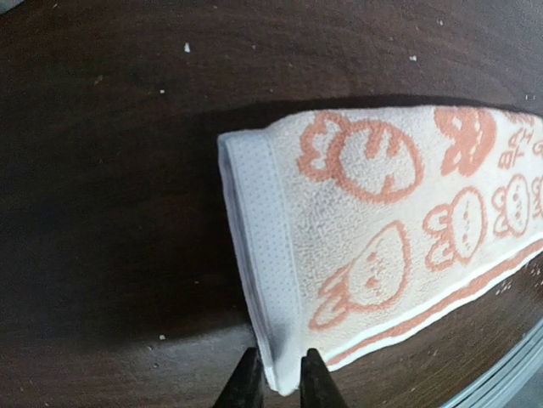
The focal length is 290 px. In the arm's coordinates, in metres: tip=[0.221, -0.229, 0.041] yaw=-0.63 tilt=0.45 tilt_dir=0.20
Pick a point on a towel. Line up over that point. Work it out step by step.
Towel: pixel (376, 220)
Going straight down, the gripper lands at: (270, 341)
Error right in the picture ≈ 0.051 m
Error up in the picture ≈ 0.046 m
Picture right, in the arm's axes = (cos(yaw), sin(yaw)) = (cos(-0.63), sin(-0.63)) = (0.808, -0.589)
Picture up, in the arm's axes = (-sin(yaw), cos(yaw)) = (0.589, 0.808)
Move = error right × picture right + error up × picture up = 0.051 × (0.808, -0.589) + 0.046 × (0.589, 0.808) = (0.068, 0.007) m
New position = tip + move = (0.221, -0.229) + (0.068, 0.007) = (0.289, -0.222) m
Distance to move = √(0.068² + 0.007²) = 0.068 m
Lined up before the move (within 0.02 m)? 0.068 ≥ 0.02, so no
